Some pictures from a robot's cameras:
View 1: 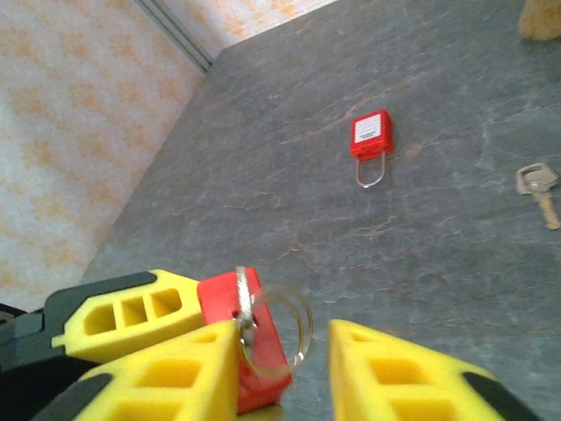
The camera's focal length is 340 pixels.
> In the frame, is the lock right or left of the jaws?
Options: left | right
right
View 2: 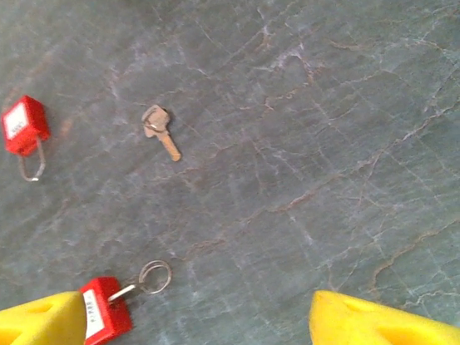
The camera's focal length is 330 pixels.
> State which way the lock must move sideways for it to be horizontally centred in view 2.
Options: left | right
right
